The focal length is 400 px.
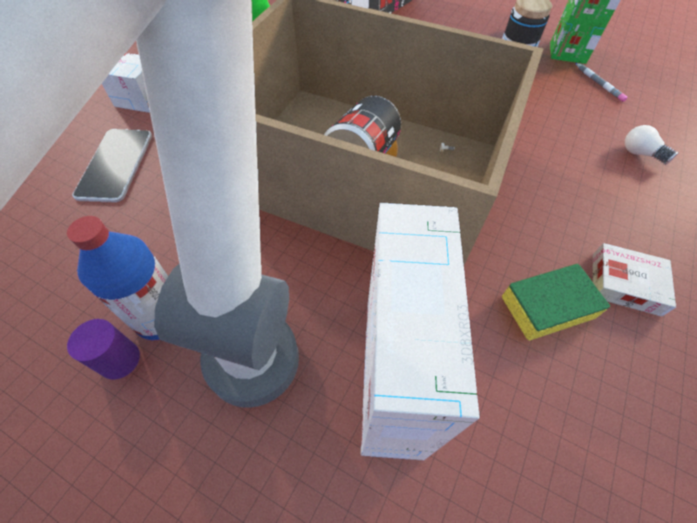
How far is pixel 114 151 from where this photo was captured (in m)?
0.666

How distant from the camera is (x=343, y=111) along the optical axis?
0.739 meters

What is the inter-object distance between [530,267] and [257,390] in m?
0.398

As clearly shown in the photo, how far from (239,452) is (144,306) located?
0.187 metres

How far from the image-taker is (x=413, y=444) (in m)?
0.350

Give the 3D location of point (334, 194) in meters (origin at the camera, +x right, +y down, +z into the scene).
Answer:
(-0.017, -0.085, 0.510)

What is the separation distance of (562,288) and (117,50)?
511 millimetres

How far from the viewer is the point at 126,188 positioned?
626 mm

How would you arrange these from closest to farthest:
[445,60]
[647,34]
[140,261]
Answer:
1. [140,261]
2. [445,60]
3. [647,34]

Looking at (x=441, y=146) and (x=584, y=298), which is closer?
(x=584, y=298)

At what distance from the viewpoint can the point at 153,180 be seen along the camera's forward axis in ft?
2.106

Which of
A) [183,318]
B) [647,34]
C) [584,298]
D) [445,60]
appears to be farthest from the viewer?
[647,34]

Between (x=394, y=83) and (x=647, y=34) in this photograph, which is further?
(x=647, y=34)

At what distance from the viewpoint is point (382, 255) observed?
1.052 feet

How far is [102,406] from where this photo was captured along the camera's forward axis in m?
0.453

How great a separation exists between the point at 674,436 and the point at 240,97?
554mm

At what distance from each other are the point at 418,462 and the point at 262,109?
1.872ft

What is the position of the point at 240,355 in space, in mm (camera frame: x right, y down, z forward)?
(-90, 78, 332)

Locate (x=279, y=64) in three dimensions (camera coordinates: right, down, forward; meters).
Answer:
(-0.116, -0.328, 0.671)

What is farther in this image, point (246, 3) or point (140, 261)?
point (140, 261)

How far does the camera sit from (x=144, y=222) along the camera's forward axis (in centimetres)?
59.6

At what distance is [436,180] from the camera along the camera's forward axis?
0.422 metres

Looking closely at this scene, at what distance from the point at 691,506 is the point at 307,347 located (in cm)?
43.3
